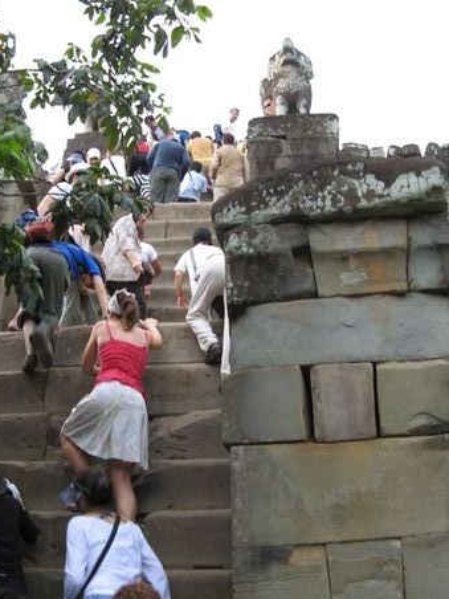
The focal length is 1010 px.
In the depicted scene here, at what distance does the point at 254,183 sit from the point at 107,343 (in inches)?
75.4

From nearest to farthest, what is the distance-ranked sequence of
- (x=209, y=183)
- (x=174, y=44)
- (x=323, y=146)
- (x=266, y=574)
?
1. (x=266, y=574)
2. (x=174, y=44)
3. (x=323, y=146)
4. (x=209, y=183)

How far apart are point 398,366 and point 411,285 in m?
0.39

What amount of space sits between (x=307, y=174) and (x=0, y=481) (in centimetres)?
232

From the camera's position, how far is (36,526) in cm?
581

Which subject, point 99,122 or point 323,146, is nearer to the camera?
point 99,122

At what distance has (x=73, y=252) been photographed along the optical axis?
315 inches

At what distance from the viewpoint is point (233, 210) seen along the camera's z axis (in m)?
4.87

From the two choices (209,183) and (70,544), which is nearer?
(70,544)

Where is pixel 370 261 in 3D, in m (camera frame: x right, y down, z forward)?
(0.68, -0.18, 4.76)

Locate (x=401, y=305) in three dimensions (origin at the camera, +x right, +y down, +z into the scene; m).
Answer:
(0.83, 0.03, 4.74)

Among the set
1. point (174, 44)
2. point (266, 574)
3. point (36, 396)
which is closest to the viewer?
point (266, 574)

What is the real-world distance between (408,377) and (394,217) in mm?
750

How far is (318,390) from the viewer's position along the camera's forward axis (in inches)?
183

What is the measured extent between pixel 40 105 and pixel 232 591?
3166 mm

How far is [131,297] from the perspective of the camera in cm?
656

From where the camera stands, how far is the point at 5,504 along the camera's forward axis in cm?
533

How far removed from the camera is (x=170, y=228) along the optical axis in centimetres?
1151

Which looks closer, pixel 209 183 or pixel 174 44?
pixel 174 44

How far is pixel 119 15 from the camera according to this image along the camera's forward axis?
5970 mm

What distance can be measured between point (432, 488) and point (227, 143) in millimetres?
8910

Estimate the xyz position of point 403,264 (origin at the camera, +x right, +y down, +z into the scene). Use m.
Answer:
(0.84, -0.16, 4.76)

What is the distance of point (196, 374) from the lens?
726 cm
